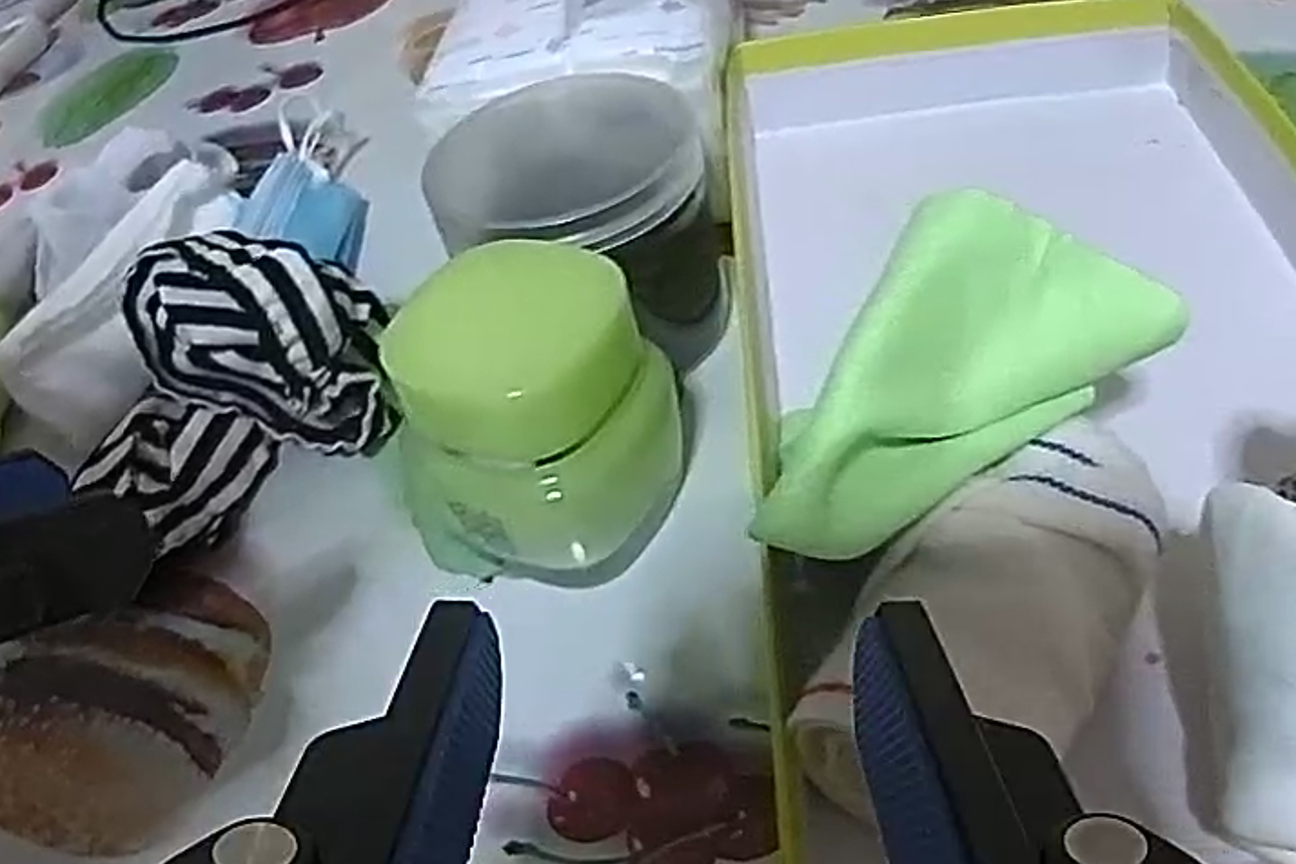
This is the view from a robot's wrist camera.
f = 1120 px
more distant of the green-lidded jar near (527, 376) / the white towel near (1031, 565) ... green-lidded jar
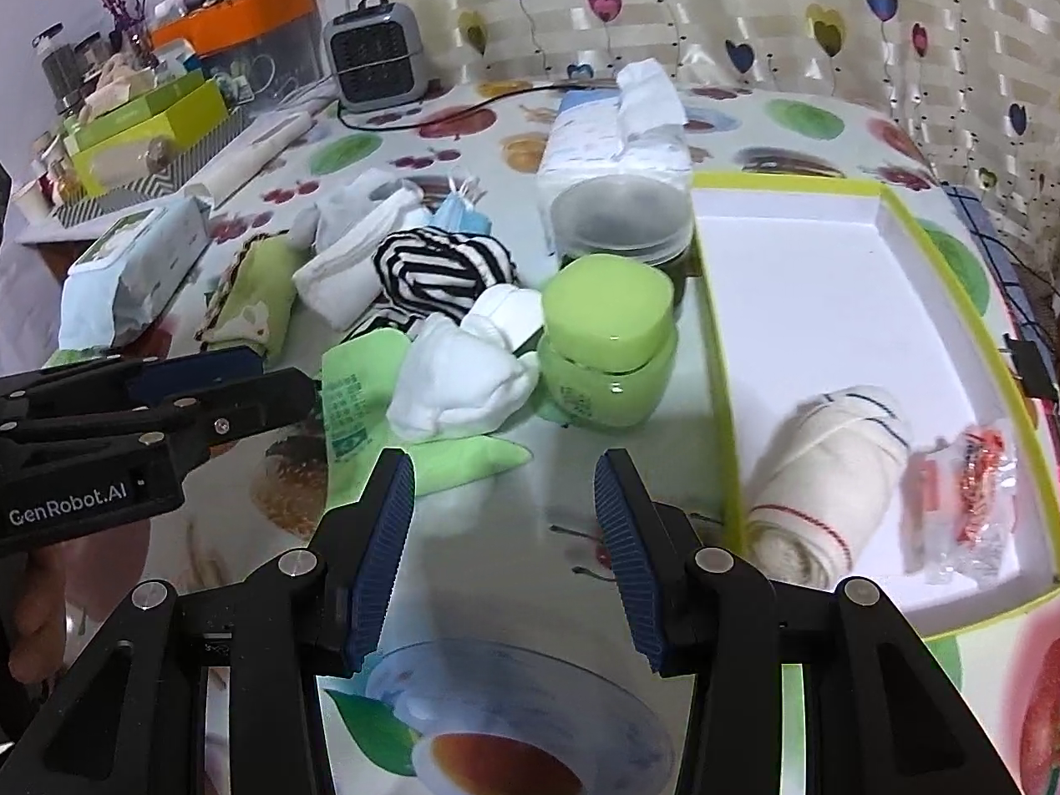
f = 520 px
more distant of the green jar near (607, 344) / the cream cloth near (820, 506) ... green jar
